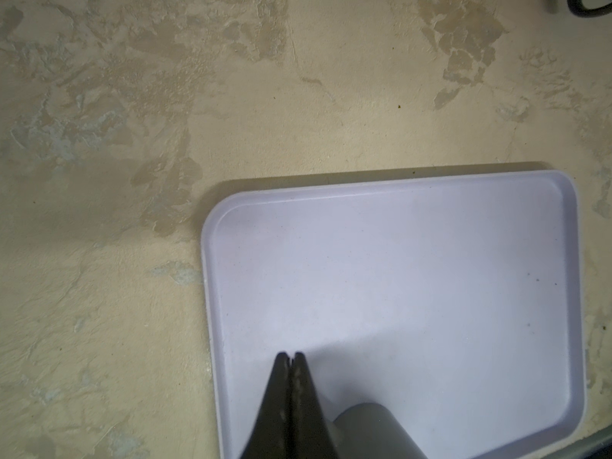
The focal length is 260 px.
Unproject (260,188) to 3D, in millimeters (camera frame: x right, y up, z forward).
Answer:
(-37, 30, 201)

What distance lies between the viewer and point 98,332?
173 millimetres

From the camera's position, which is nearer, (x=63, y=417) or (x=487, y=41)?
(x=63, y=417)

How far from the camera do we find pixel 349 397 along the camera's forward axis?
0.738 ft

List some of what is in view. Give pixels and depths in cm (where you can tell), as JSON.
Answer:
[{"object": "lilac tray", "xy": [418, 258], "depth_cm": 24.1}, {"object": "grey mug", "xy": [376, 434]}]

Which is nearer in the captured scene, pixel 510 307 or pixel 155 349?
pixel 155 349

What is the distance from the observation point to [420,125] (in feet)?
0.790

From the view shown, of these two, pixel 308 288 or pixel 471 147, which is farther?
pixel 471 147

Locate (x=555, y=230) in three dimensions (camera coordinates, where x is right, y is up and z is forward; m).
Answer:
(0.269, -0.001, 0.290)

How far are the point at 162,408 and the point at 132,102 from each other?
207 mm

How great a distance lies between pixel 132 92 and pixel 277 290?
0.561 ft

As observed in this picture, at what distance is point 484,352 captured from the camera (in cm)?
26.5

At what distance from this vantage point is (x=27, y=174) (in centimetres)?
15.8

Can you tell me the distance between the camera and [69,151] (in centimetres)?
16.4

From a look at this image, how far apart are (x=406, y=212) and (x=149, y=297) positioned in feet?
0.718

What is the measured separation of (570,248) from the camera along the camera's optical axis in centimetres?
29.1

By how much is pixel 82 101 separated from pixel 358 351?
10.74 inches

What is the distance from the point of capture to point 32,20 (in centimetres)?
15.6
